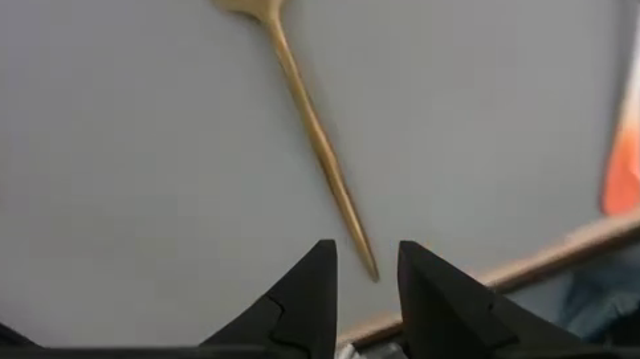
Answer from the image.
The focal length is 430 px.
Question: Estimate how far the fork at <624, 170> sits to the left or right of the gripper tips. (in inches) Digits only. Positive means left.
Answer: -4.8

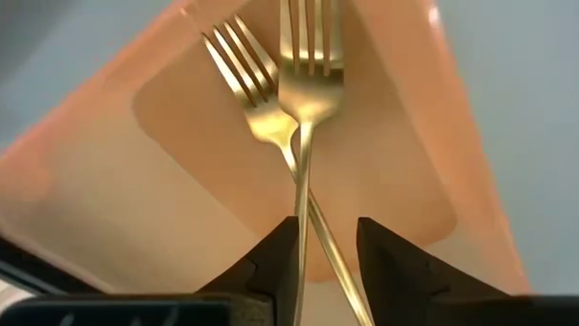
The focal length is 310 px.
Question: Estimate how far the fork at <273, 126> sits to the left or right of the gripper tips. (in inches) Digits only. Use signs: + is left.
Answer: +0.8

